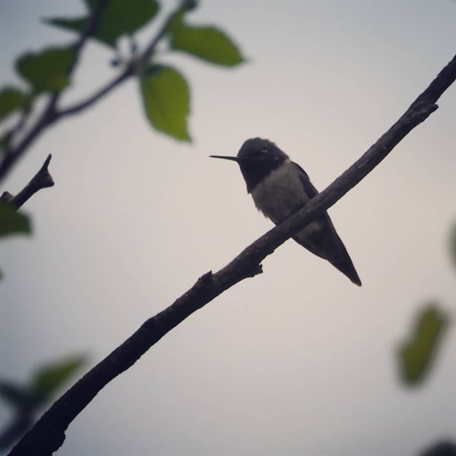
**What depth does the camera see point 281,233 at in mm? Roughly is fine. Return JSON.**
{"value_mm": 217}

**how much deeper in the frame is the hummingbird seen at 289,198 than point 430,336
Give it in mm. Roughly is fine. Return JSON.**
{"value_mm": 170}

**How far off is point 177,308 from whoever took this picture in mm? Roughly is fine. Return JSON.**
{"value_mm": 203}

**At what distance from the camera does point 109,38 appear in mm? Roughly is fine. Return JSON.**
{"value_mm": 138}

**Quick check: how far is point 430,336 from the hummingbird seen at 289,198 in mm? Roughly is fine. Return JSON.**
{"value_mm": 173}

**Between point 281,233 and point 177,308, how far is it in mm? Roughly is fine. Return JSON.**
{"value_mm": 36}

